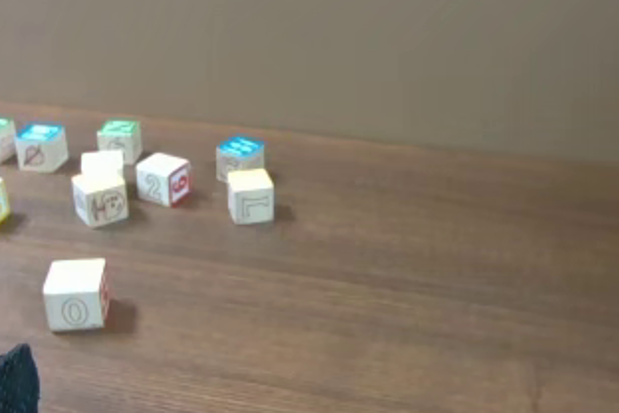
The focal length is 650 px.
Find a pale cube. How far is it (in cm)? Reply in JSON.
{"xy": [74, 290], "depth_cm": 35.9}
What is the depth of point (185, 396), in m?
0.331
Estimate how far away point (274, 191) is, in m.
0.531
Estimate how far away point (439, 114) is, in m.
0.625
